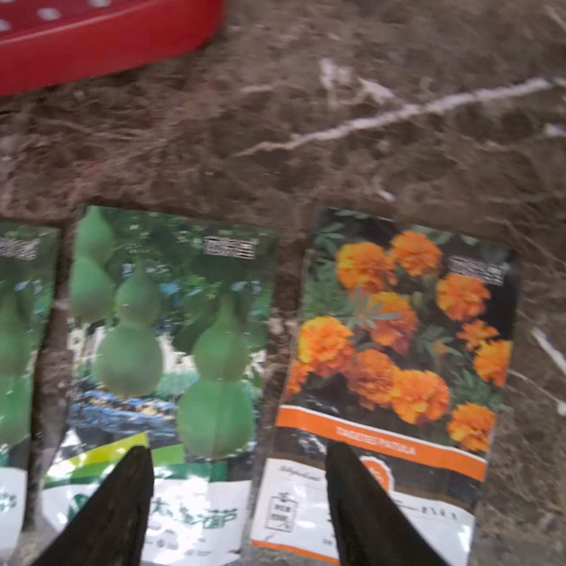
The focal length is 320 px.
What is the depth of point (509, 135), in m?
0.173
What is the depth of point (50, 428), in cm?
18.5
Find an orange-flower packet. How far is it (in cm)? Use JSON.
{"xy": [404, 346], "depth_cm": 17.1}
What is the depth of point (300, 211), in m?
0.179
